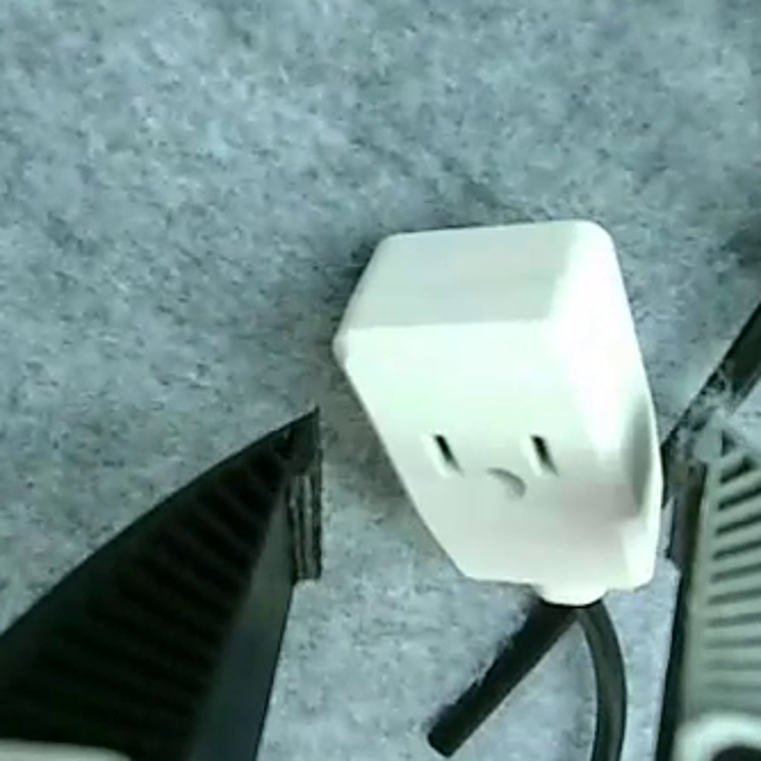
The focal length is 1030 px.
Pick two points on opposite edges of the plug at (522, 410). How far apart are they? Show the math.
Actual span ≈ 3.2 cm
Opposite edges: (384, 445), (645, 381)
Apparent span = √((645 - 384)² + (445 - 381)²) = 269 px
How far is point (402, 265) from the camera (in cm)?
12.1
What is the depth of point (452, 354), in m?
0.11
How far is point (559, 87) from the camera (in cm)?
12.0
